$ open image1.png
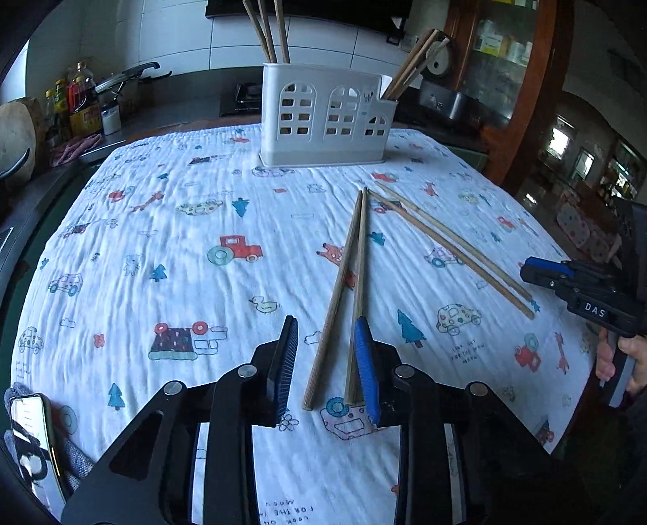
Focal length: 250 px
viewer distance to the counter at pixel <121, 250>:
17.7 centimetres
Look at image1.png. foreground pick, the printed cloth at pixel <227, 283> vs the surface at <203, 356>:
the surface at <203, 356>
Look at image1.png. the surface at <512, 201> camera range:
39.1 centimetres
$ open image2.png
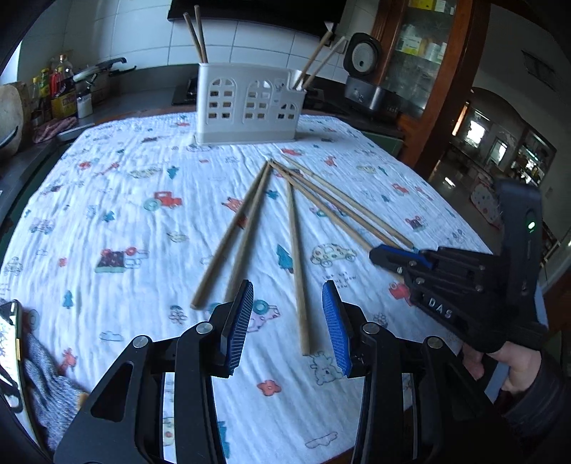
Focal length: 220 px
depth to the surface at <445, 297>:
11.3 centimetres
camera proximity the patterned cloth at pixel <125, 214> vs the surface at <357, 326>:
the surface at <357, 326>
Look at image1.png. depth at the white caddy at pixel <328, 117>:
28.5 centimetres
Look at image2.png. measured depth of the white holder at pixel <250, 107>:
32.2 centimetres
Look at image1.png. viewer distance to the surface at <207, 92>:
79.4 centimetres
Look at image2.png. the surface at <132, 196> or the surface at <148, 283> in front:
the surface at <148, 283>
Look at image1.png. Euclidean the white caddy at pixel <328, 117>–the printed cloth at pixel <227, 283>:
24.3 centimetres
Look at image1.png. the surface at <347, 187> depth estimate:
29.3 centimetres
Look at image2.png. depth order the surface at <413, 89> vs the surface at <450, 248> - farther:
the surface at <413, 89>
